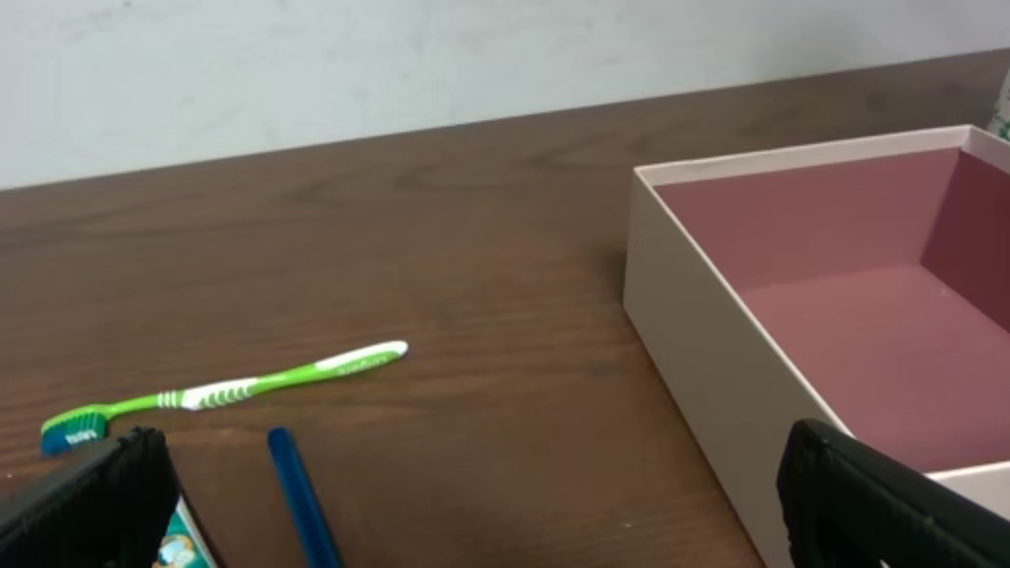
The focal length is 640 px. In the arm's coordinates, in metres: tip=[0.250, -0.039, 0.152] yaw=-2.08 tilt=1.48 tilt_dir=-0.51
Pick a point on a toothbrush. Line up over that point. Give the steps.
Toothbrush: pixel (75, 426)
Where the gripper would land: below the image
Offset right in the image ≈ -0.199 m
Offset up in the image ≈ 0.153 m
Image right, in the arm's axes = (cos(yaw), sin(yaw)) = (cos(-2.08), sin(-2.08)) = (-0.487, -0.873)
Image up, in the arm's axes = (-sin(yaw), cos(yaw)) = (0.873, -0.487)
Move = offset right × image right + offset up × image up = -0.199 × (-0.487, -0.873) + 0.153 × (0.873, -0.487) = (0.230, 0.099) m
New position = tip + move = (0.250, -0.039) + (0.230, 0.099) = (0.480, 0.060) m
Distance to move = √(0.230² + 0.099²) = 0.250 m
Already lined up (within 0.02 m)? 0.250 ≥ 0.02, so no
